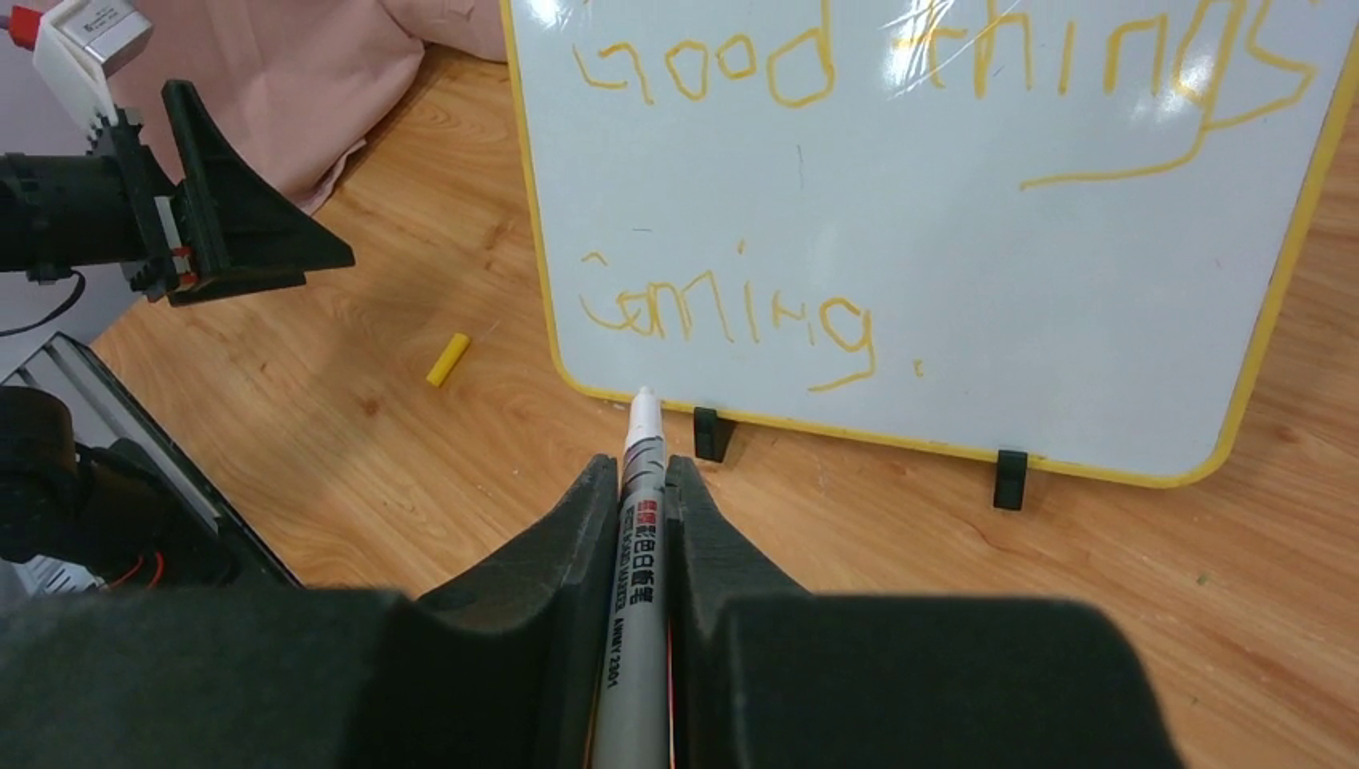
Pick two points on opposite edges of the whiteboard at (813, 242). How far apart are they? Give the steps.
True size ≈ 34.3 cm
Edge pixels: (537, 242), (1300, 242)
Size in the image = 1300 − 537 = 763 px
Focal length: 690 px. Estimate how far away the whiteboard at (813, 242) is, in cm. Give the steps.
Distance = focal length × true size ÷ size in the image = 690 × 34.3 ÷ 763 = 31.0 cm
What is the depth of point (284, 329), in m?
0.579
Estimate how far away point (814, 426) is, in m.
0.372
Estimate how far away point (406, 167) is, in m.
0.645
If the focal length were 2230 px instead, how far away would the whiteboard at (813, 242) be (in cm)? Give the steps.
Distance = focal length × true size ÷ size in the image = 2230 × 34.3 ÷ 763 = 100.2 cm
